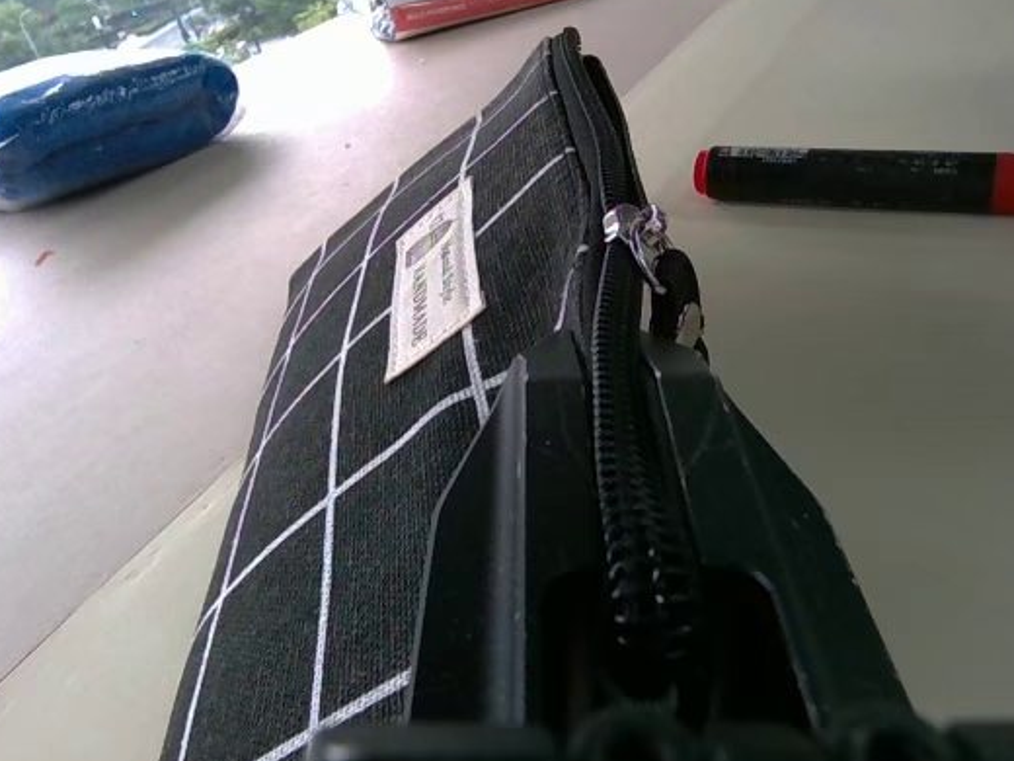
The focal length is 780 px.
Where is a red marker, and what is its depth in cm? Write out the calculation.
Position in the image: (897, 180)
Edges: (910, 210), (912, 152)
Size in the image = sqrt((912 - 910)^2 + (210 - 152)^2) = 58 px
Physical size ≈ 1.8 cm
Distance from the camera = focal length * physical size / size in the image = 780 * 1.8 / 58 = 24.2 cm
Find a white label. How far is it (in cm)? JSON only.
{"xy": [439, 297], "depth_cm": 16.7}
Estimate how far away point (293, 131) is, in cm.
46.7
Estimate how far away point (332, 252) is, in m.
0.26
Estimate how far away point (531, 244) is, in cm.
14.9
